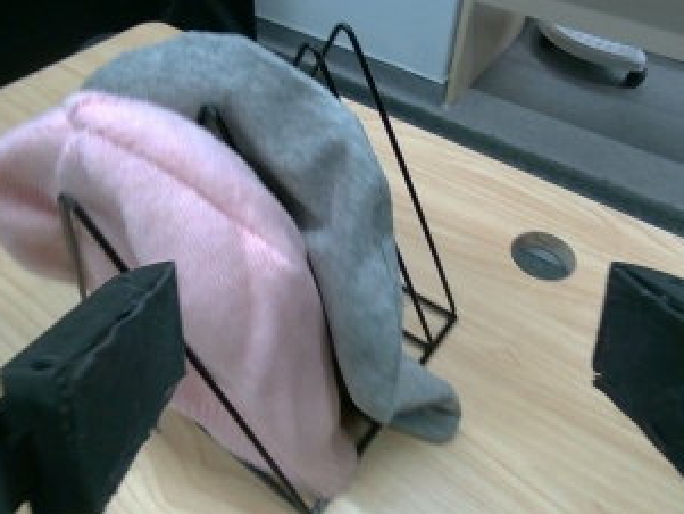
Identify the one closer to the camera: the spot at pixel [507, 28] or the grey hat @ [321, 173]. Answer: That would be the grey hat @ [321, 173].
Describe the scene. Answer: A pink knitted item and a grey fabric item, which look like hats, are draped in a black wire rack on a light wooden desk. The desk has a round hole in its top, and the dark jaws of a gripper show at the left and right edges. Grey carpet and part of some furniture are visible in the background.
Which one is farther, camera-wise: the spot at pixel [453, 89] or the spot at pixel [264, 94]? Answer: The spot at pixel [453, 89], I'd say.
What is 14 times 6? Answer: 84
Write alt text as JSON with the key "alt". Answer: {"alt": "Pink and grey fabric items in a black wire rack on a wooden desk, seen between open gripper jaws"}
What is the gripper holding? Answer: Nothing; its jaws are open.
